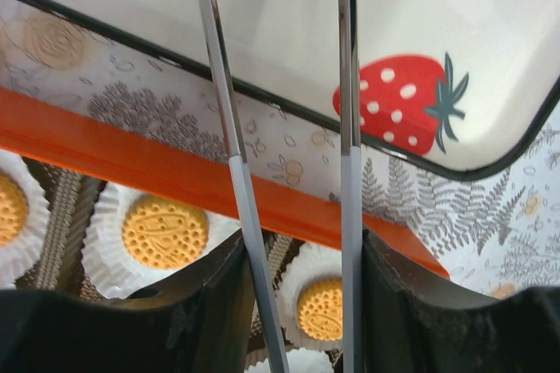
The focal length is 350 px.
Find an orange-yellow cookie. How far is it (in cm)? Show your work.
Position in the image: (163, 233)
Edge pixels: (123, 224), (205, 246)
Span in pixels = √((205 - 123)² + (246 - 224)²) = 85 px
True span ≈ 4.7 cm
Distance = focal length × true span / span in pixels = 350 × 4.7 / 85 = 19.4 cm
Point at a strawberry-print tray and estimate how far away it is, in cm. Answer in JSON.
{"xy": [473, 54], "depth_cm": 20.3}
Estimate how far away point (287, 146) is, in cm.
21.1
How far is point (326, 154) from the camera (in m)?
0.216
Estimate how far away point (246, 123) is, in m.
0.202
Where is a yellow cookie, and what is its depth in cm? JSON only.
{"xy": [321, 307], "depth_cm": 24.0}
